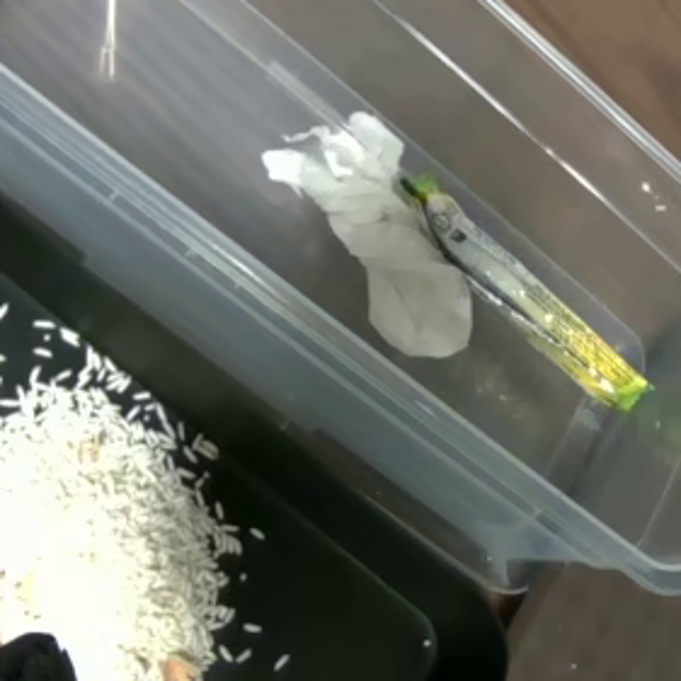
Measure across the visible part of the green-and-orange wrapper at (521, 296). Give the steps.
Real size ≈ 12.5 cm
Edges: (407, 191), (637, 403)
Apparent size = √((637 - 407)² + (403 - 191)²) = 313 px
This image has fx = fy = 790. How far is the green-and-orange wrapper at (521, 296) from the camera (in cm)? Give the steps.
Distance = focal length · real size / apparent size = 790 · 12.5 / 313 = 31.5 cm
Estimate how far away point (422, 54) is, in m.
0.364
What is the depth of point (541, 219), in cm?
35.4
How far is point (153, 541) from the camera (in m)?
0.277
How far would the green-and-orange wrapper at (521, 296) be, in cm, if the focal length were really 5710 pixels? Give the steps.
Distance = focal length · real size / apparent size = 5710 · 12.5 / 313 = 228.0 cm
